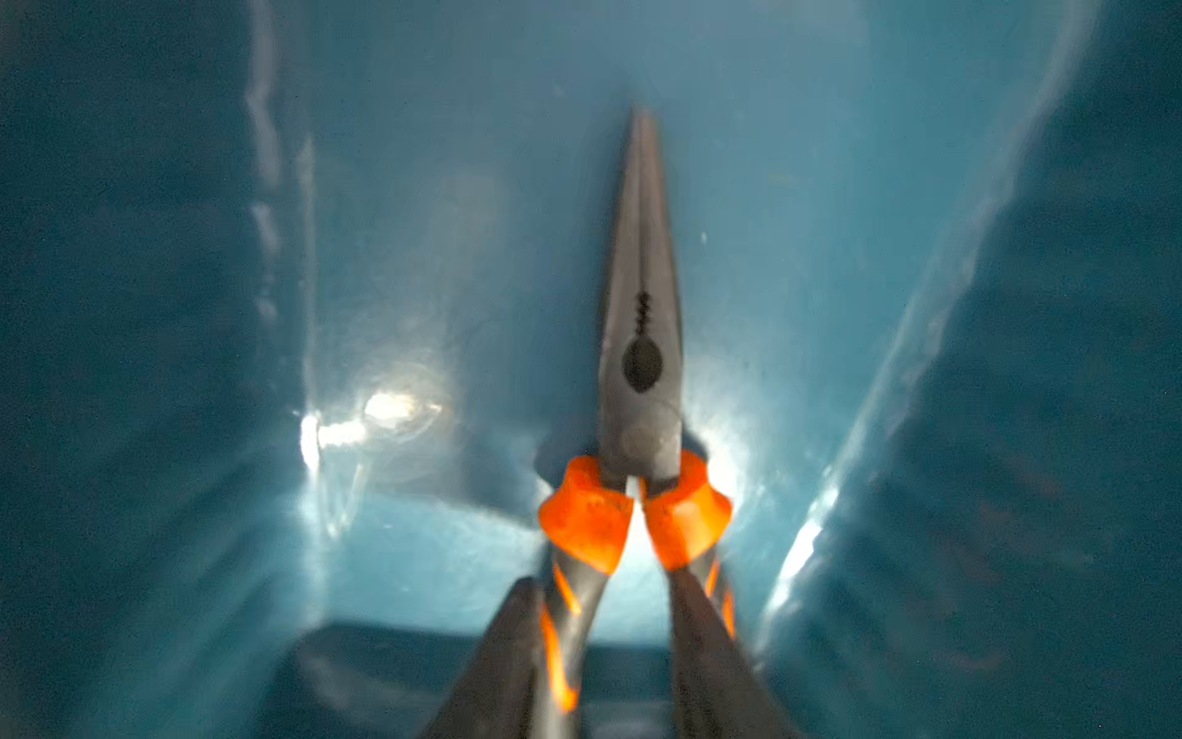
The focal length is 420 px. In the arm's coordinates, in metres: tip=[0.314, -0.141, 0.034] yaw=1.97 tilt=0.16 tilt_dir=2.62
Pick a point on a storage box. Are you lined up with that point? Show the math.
Storage box: at (799, 224)
Going straight down, the gripper lands at: (597, 599)
Error right in the picture ≈ 0.043 m
Error up in the picture ≈ 0.076 m
Picture right, in the arm's axes = (cos(yaw), sin(yaw)) = (cos(1.97), sin(1.97)) = (-0.389, 0.921)
Picture up, in the arm's axes = (-sin(yaw), cos(yaw)) = (-0.921, -0.389)
Move = error right × picture right + error up × picture up = 0.043 × (-0.389, 0.921) + 0.076 × (-0.921, -0.389) = (-0.087, 0.010) m
Target = tip + move = (0.314, -0.141) + (-0.087, 0.010) = (0.227, -0.131) m
Length of the move = √((-0.087)² + 0.010²) = 0.088 m
Lined up (within 0.02 m)? 0.088 ≥ 0.02, so no
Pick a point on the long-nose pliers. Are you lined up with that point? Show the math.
Long-nose pliers: at (639, 358)
Going straight down, the gripper lands at: (597, 599)
Error right in the picture ≈ 0.010 m
Error up in the picture ≈ 0.053 m
Picture right, in the arm's axes = (cos(yaw), sin(yaw)) = (cos(1.97), sin(1.97)) = (-0.389, 0.921)
Picture up, in the arm's axes = (-sin(yaw), cos(yaw)) = (-0.921, -0.389)
Move = error right × picture right + error up × picture up = 0.010 × (-0.389, 0.921) + 0.053 × (-0.921, -0.389) = (-0.053, -0.011) m
Target = tip + move = (0.314, -0.141) + (-0.053, -0.011) = (0.261, -0.152) m
Length of the move = √((-0.053)² + (-0.011)²) = 0.054 m
Lined up (within 0.02 m)? 0.054 ≥ 0.02, so no
